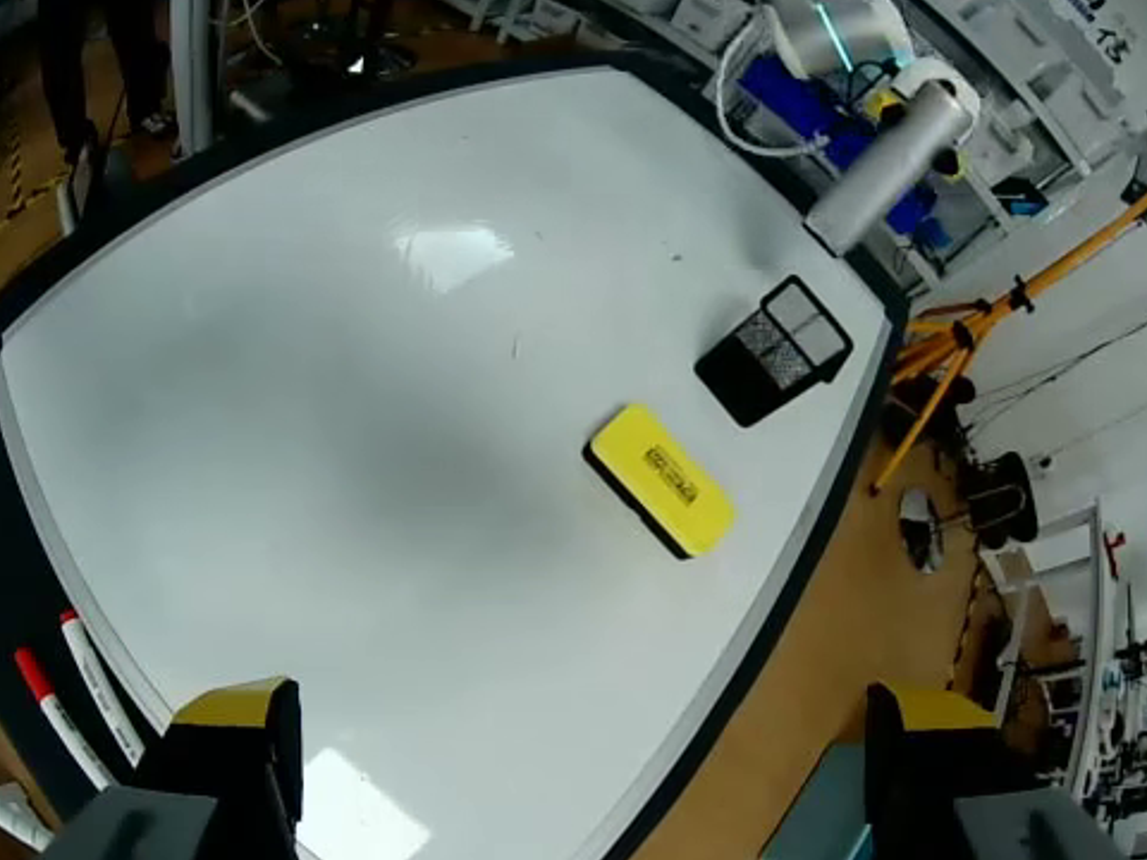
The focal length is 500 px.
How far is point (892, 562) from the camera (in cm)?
164.2
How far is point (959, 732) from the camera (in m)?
0.06
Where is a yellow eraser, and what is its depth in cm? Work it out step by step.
Pixel: (632, 450)
Edges: (607, 423), (715, 541)
Size in pixels = sqrt((715 - 607)^2 + (541 - 423)^2) = 160 px
Physical size: about 10.8 cm
Distance from the camera = focal length * physical size / size in pixels = 500 * 10.8 / 160 = 33.8 cm
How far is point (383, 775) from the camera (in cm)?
22.6
